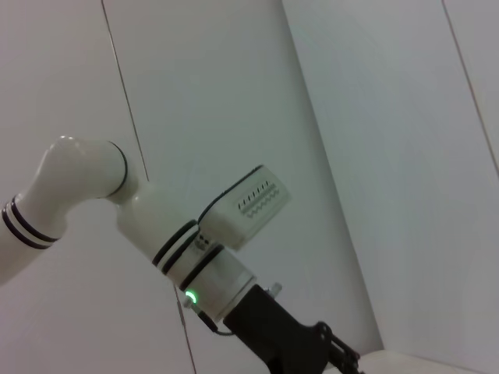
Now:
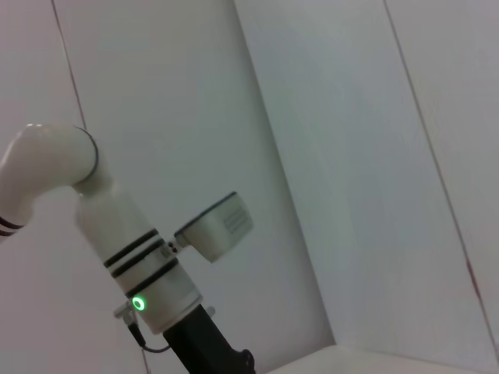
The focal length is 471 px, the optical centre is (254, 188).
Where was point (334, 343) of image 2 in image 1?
[382, 347]
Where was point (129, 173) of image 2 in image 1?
[177, 169]
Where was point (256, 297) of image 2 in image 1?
[301, 295]
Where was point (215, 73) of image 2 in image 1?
[263, 68]
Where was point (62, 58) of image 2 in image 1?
[114, 56]
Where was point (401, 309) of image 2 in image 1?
[455, 316]
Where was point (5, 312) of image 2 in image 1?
[59, 302]
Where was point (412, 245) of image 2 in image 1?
[468, 251]
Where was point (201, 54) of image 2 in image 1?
[249, 49]
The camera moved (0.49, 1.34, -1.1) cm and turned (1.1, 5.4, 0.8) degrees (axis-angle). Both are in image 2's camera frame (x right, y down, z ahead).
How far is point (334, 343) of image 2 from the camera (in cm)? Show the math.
Match in image 1: (382, 347)
Lens distortion: small
Corrected for the turn = (382, 347) rotated by (-1.1, -5.4, -0.8) degrees = (338, 352)
Shift in y = 352 − 343 = 9 px, too small to triangulate
Depth ≈ 103.8 cm
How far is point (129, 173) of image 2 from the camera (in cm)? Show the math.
Match in image 1: (177, 169)
Lens distortion: small
Corrected for the turn = (177, 169) rotated by (-1.1, -5.4, -0.8) degrees = (130, 179)
Shift in y = 179 − 173 = 6 px, too small to triangulate
Depth ≈ 95.6 cm
